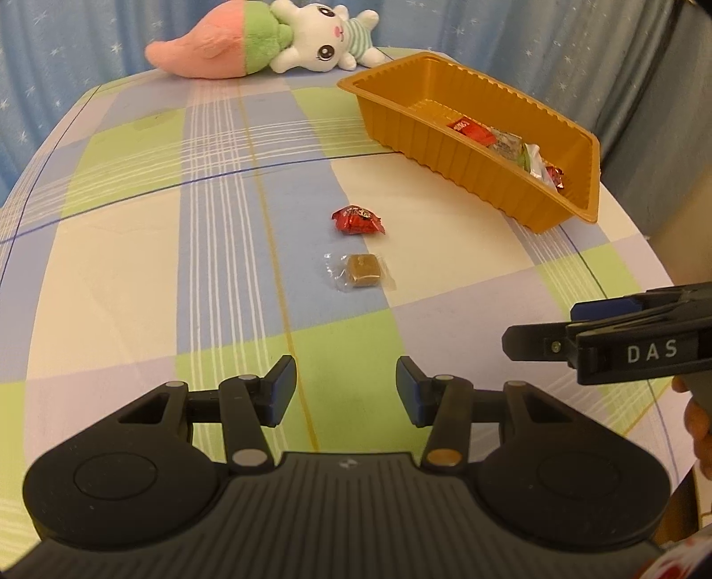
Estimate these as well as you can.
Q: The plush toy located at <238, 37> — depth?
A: around 34.6 cm
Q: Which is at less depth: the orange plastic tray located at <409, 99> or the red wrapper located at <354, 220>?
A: the red wrapper
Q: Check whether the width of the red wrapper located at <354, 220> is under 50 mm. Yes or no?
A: yes
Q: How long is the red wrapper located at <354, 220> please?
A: around 3.6 cm
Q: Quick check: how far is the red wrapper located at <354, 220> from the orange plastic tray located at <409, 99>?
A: around 24.4 cm
